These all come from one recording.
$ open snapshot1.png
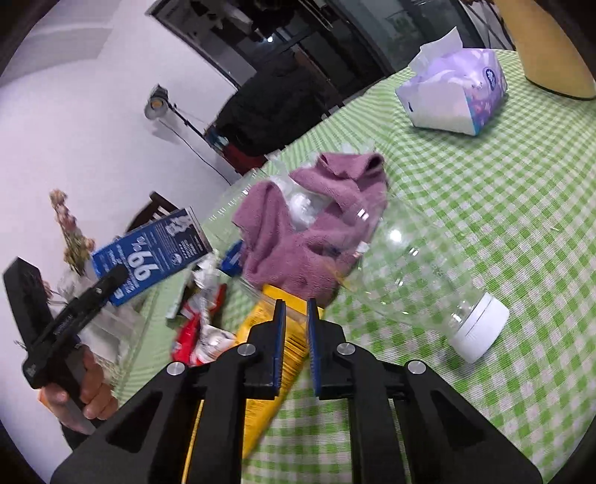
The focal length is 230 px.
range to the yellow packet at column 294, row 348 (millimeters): 149
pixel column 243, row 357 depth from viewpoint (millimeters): 73
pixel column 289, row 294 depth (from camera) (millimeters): 174
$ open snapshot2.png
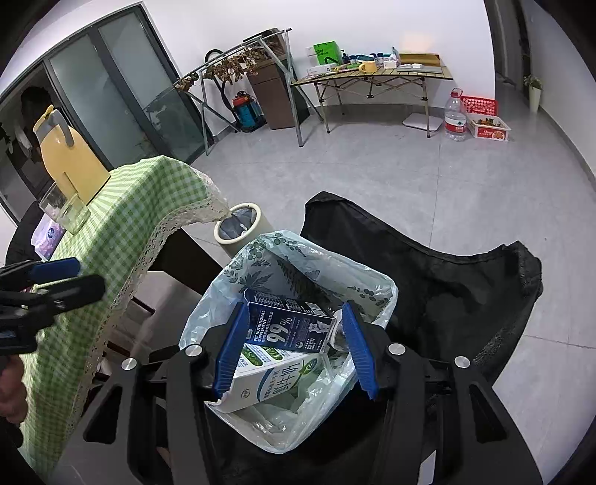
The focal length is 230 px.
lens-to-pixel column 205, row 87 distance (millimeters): 2063
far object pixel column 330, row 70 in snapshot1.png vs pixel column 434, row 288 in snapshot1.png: pixel column 330, row 70 in snapshot1.png
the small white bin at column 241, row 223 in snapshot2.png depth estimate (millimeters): 974
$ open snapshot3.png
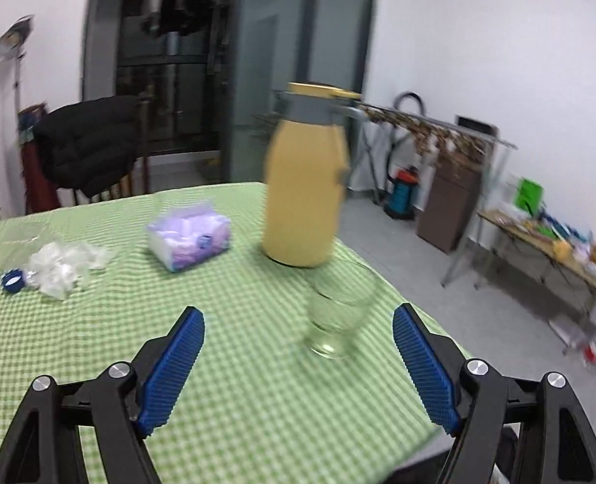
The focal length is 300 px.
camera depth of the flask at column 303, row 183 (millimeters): 463
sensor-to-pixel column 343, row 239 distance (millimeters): 2176
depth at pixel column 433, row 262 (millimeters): 1984
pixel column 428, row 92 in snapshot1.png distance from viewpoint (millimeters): 158
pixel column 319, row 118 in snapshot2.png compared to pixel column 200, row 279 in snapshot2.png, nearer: pixel column 200, row 279 in snapshot2.png
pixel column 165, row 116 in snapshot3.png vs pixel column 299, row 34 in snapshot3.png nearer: pixel column 299, row 34 in snapshot3.png
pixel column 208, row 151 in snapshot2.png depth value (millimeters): 2408
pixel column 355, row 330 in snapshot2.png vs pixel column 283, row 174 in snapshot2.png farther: pixel column 283, row 174 in snapshot2.png
